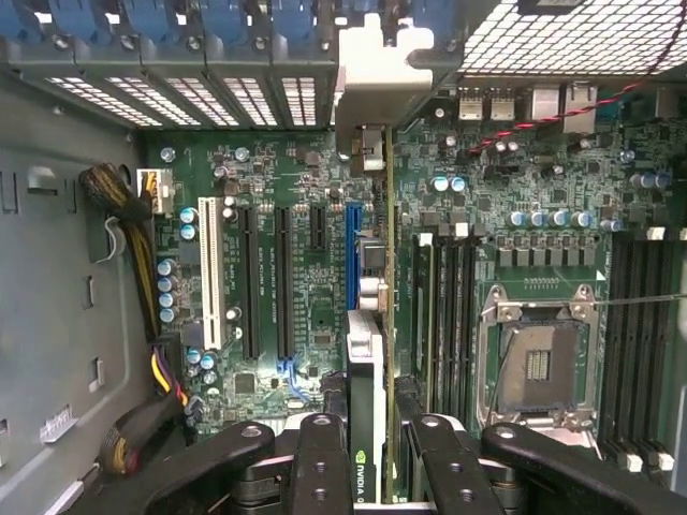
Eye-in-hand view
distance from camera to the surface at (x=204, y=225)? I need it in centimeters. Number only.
23.2
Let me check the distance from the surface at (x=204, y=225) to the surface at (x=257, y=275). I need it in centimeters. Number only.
4.1
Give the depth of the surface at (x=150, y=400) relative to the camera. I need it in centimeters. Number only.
20.2
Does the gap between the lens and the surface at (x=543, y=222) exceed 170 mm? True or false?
true
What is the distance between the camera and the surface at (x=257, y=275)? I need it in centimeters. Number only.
24.8
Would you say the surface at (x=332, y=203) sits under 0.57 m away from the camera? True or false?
true
